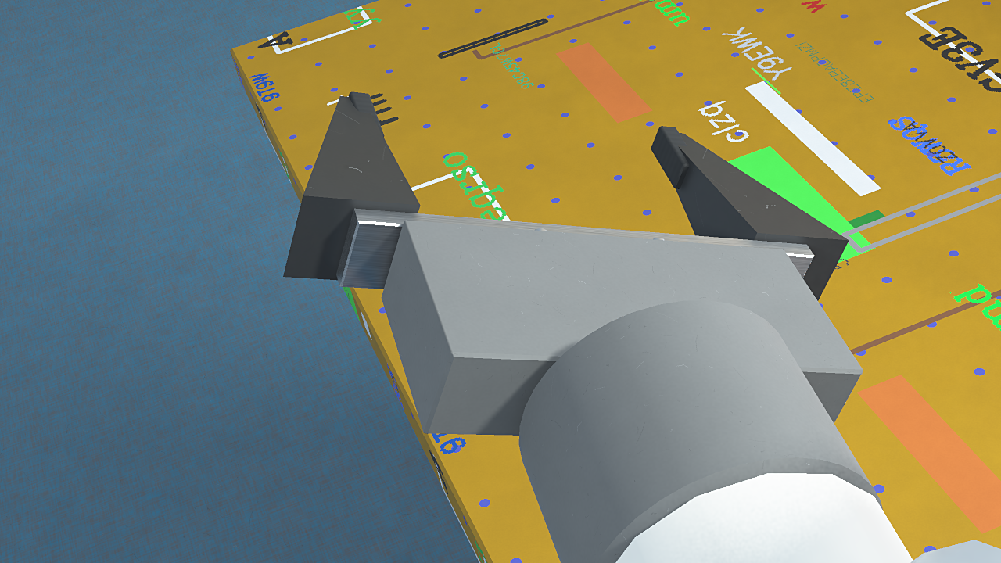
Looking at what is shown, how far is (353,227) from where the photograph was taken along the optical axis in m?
0.363

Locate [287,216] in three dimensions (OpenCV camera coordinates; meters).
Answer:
(-0.348, -0.105, 2.419)

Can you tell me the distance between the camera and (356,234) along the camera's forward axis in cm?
36.2

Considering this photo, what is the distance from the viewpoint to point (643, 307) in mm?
361

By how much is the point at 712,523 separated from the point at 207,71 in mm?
2658

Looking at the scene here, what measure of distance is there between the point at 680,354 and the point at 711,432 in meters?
0.023

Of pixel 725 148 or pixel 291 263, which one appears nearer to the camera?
pixel 291 263

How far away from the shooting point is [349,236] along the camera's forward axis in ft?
1.202

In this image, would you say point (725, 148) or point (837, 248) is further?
point (725, 148)

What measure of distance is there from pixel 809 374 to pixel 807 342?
0.011 meters

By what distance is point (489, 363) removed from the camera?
0.330 meters

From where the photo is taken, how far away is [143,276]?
2.356 metres

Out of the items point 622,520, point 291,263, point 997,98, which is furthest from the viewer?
point 997,98

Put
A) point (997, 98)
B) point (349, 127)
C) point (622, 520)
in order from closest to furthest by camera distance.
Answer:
point (622, 520) < point (349, 127) < point (997, 98)

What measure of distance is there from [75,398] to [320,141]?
1270 millimetres

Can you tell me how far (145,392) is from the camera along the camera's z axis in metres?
2.138

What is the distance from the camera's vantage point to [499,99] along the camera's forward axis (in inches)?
40.06

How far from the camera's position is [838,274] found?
32.36 inches

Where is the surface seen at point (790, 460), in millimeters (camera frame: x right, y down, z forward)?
(58, 36, 294)

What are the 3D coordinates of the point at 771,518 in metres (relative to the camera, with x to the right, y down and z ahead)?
(0.052, 0.045, 0.282)

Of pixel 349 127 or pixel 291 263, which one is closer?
pixel 291 263

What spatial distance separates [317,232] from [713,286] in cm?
10.1

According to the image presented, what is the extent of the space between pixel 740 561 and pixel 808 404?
1.99 inches
